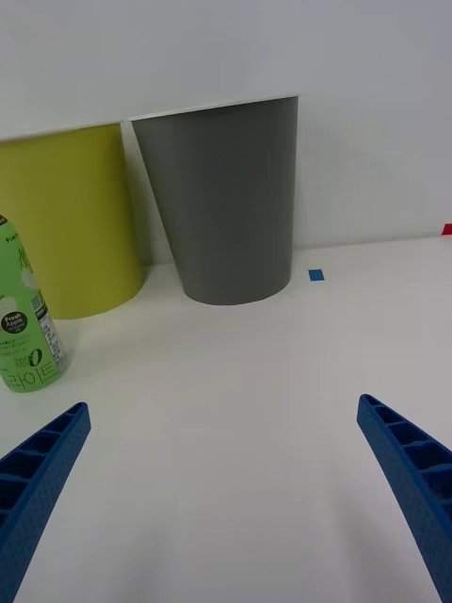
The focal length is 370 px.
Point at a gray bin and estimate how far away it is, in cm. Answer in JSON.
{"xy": [230, 203], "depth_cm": 40.5}
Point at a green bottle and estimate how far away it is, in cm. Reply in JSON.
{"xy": [24, 321], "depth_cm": 33.6}
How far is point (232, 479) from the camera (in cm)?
25.3
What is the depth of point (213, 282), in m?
0.463
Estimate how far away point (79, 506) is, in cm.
24.9
